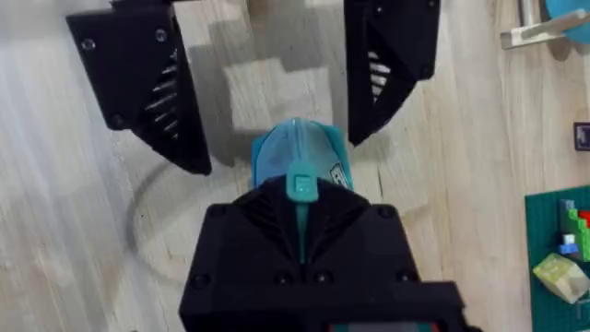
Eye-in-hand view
The spot at (310, 126) appears at a camera distance of 8.7 in.
From where the picture was taken, the spot at (62, 282) is about 12.1 in away.
Along the camera's viewing axis, the spot at (568, 227) is 13.3 in out.
Measured in 3D, the distance from the spot at (568, 227) to the spot at (423, 194) is 5.9 in.
